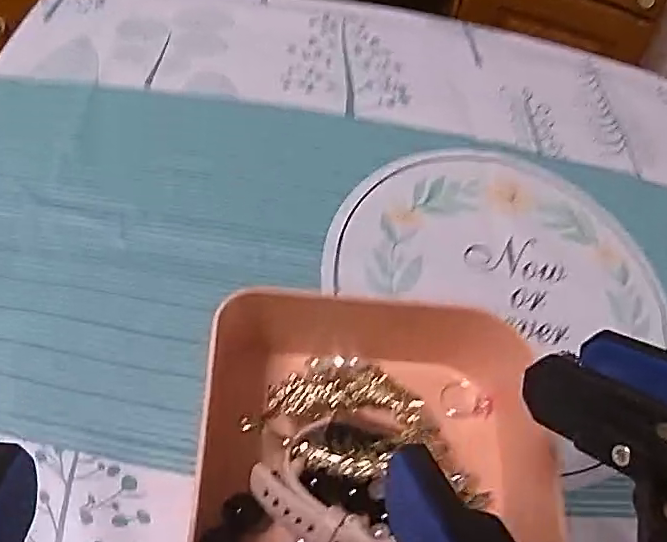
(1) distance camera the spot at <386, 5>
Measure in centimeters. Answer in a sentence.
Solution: From the lens, the spot at <386, 5> is about 90.0 centimeters away.
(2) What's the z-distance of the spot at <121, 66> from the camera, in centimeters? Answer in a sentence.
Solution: In this image, the depth of the spot at <121, 66> is roughly 36.9 centimeters.
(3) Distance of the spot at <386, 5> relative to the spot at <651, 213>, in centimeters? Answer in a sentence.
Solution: In the real scene, the spot at <651, 213> and the spot at <386, 5> are separated by 66.2 centimeters, point to point.
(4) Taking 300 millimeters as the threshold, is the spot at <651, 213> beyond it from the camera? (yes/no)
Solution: Yes
